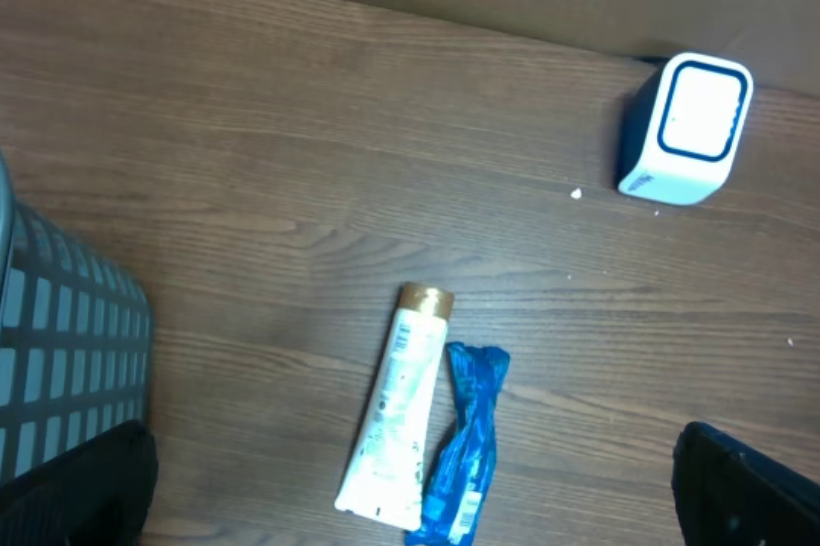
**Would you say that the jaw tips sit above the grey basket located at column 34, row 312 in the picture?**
No.

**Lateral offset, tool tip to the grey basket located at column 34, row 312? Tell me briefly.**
For the grey basket: 18.3 cm to the left.

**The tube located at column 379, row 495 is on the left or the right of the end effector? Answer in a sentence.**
The answer is left.

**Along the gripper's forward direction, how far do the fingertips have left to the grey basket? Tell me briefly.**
13.7 cm or so.

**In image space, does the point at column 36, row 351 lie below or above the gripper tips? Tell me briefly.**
In the photo, the point at column 36, row 351 is above the gripper tips.

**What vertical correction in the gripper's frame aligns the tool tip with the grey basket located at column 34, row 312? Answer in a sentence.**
Go 5.0 cm down.

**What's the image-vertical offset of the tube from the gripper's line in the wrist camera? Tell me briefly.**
Roughly 29.1 cm down.

